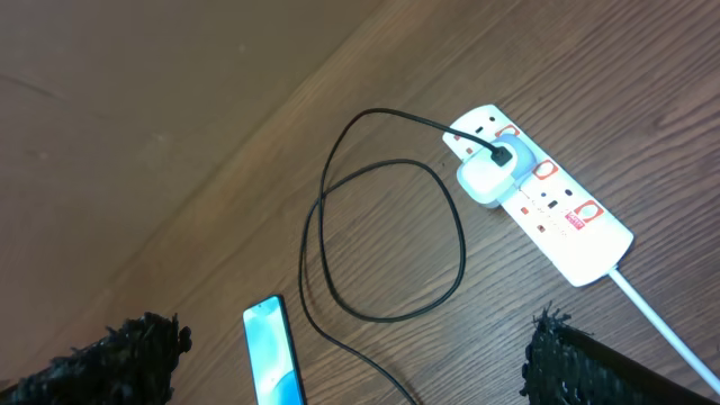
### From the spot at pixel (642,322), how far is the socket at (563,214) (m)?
0.108 metres

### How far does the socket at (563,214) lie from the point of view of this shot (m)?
0.333 metres

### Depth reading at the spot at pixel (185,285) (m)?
0.627 metres

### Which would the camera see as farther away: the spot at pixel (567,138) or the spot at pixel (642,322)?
the spot at pixel (567,138)

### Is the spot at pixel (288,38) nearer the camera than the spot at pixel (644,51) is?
no

